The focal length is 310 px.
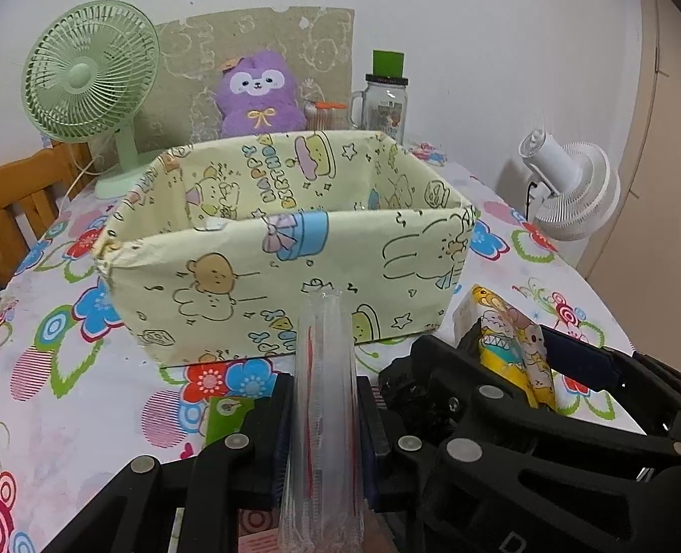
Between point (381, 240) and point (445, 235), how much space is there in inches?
1.38

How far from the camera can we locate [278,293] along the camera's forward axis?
148mm

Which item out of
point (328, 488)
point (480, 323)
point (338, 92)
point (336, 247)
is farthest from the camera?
point (338, 92)

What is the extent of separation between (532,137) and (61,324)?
891mm

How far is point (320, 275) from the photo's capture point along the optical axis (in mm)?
148

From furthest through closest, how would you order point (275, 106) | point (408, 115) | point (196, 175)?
point (408, 115) → point (275, 106) → point (196, 175)

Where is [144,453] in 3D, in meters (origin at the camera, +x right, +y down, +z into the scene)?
(-0.111, 0.100, 0.129)

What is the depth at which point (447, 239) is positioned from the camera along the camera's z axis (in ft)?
0.498

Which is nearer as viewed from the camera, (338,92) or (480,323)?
(480,323)

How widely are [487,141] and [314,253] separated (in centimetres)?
75.7

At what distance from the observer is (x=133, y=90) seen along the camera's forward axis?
29.2 centimetres

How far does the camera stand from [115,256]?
4.28 inches

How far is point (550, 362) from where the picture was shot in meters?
0.128

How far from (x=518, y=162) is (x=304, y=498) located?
0.939 metres

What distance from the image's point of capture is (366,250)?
0.144 metres

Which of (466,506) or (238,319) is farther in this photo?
(238,319)

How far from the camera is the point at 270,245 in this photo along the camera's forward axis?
5.07 inches

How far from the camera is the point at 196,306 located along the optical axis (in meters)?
0.141

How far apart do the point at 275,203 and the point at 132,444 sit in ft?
0.732

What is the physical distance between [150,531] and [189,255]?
105 mm

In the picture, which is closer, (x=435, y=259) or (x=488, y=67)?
(x=435, y=259)

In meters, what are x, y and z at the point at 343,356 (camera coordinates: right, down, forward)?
(0.001, 0.028, 0.105)

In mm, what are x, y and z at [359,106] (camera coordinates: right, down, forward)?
(38, -304, 493)
